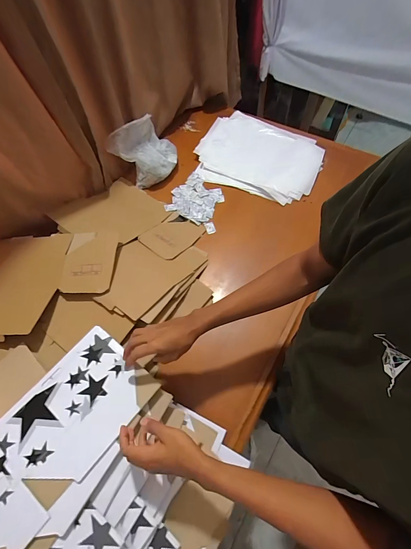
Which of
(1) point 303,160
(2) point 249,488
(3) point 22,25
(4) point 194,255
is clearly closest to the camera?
(2) point 249,488

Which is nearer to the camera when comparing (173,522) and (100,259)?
(173,522)

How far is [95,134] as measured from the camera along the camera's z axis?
0.865 meters

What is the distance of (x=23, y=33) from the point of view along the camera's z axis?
524mm

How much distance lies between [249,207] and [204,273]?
11.70 inches

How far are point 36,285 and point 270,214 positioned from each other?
2.395ft

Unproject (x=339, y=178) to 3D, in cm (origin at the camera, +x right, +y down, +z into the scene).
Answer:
(47.4, -34.0, 96.7)

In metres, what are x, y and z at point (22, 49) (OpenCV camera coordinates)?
(-0.367, -0.451, 0.550)

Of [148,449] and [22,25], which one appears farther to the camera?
[22,25]

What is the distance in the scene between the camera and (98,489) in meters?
0.515

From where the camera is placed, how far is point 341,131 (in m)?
2.209

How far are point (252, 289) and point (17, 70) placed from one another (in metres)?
0.664

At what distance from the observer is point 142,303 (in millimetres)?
697

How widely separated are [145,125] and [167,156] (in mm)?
119

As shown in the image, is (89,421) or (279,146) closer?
(89,421)

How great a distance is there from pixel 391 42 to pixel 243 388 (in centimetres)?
140.5

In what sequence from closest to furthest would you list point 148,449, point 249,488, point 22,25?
point 249,488 → point 148,449 → point 22,25

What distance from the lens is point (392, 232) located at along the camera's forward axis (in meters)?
0.257

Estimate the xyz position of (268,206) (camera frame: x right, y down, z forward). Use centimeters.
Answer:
(21.7, -23.0, 93.1)

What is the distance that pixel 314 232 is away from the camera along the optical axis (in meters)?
0.889

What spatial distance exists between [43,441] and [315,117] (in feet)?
7.478

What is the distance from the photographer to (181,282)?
770 millimetres

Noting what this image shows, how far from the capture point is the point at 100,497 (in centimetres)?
51.4
